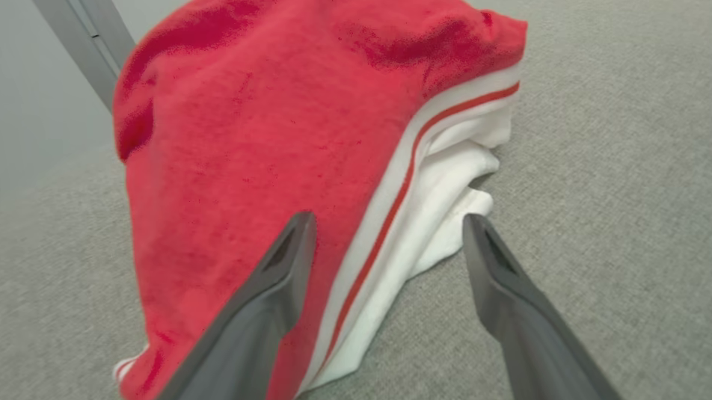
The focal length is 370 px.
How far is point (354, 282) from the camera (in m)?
0.120
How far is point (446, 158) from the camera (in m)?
0.164
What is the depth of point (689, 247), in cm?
14.3
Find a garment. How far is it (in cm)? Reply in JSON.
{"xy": [299, 83], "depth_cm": 11.7}
